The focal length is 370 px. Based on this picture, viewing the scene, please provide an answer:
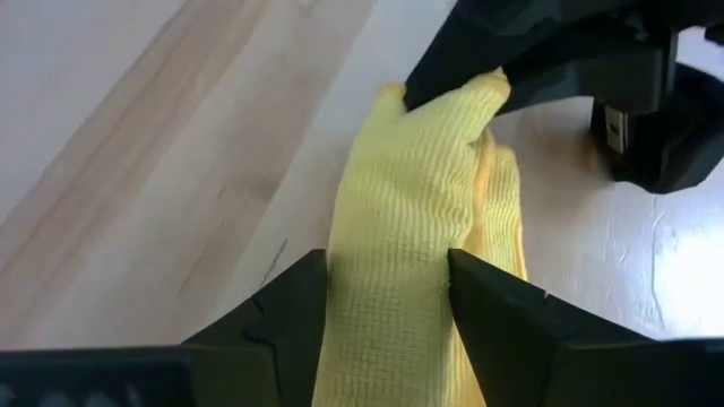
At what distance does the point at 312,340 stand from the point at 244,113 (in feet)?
0.338

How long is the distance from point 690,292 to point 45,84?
0.285 metres

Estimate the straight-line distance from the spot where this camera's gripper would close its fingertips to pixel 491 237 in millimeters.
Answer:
36

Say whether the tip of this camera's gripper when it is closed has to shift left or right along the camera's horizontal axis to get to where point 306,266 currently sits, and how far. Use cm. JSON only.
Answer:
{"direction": "left", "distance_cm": 2.3}

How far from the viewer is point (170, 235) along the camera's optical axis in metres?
0.127

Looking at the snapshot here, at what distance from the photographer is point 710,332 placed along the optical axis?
0.161 meters

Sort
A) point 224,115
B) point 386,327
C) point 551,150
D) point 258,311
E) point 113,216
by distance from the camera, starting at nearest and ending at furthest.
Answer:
point 258,311 → point 386,327 → point 113,216 → point 224,115 → point 551,150

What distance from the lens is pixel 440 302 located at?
99mm

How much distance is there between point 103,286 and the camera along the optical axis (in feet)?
0.382

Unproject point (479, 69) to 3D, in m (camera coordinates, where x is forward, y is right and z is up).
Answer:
(0.122, 0.040, 0.044)

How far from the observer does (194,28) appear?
16.3cm

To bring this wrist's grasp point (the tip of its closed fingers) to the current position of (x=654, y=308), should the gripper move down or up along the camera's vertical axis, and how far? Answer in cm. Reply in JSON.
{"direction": "down", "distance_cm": 2.7}

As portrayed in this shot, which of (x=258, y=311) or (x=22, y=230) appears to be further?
(x=22, y=230)

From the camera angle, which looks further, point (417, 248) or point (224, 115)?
point (224, 115)

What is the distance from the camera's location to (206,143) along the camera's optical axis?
0.143m

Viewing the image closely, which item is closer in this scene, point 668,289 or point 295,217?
point 295,217

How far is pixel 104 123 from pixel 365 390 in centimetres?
13.2

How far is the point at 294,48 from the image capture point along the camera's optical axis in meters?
0.171

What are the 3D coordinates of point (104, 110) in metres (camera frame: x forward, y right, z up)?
(0.139, -0.097, 0.035)

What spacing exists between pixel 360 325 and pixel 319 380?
0.75 inches

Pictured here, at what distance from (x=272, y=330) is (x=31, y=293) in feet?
0.329

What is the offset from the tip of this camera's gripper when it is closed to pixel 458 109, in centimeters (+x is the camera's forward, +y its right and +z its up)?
(0.8, 2.1, 4.8)

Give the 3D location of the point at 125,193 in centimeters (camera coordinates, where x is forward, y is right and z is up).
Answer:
(12.9, -8.3, 0.3)

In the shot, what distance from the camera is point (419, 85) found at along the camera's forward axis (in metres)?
0.129

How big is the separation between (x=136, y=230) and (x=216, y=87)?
6.6 cm

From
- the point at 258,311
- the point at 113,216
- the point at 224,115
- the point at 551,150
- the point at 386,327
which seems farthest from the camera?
the point at 551,150

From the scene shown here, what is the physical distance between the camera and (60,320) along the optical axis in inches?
4.35
